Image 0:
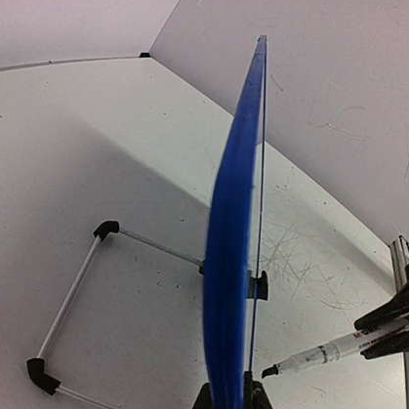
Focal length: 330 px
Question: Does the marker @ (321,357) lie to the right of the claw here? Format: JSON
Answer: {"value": true}

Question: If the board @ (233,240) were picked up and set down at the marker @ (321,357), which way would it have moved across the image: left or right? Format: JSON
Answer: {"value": "right"}

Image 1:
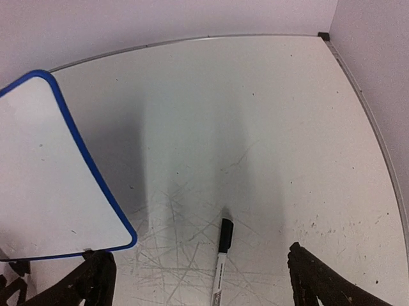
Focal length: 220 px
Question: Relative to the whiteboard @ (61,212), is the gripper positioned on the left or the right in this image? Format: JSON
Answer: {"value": "right"}

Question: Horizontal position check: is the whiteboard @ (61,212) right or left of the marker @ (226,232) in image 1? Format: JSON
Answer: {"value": "left"}

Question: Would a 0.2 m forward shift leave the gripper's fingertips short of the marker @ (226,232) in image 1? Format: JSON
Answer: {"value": false}

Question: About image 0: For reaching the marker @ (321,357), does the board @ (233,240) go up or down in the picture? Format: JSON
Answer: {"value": "down"}

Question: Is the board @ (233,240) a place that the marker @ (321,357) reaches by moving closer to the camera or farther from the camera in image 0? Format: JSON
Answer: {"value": "closer"}

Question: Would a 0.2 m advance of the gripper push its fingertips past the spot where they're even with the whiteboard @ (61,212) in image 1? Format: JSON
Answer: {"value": true}

